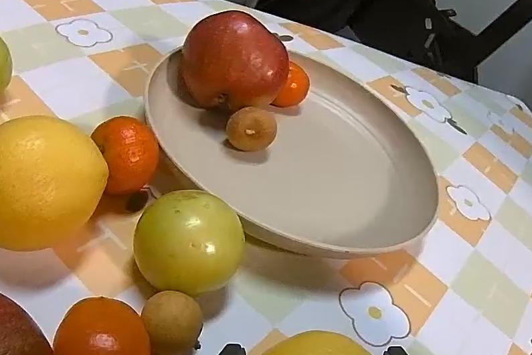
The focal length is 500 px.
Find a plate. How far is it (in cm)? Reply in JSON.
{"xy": [355, 189], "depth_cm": 32.2}
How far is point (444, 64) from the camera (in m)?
1.220
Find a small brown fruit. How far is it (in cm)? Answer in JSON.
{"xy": [249, 129], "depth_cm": 27.9}
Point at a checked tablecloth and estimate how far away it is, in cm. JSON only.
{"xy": [509, 270], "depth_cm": 34.8}
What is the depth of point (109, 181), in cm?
22.1
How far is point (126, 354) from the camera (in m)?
0.161
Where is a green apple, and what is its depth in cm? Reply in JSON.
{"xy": [188, 243], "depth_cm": 19.7}
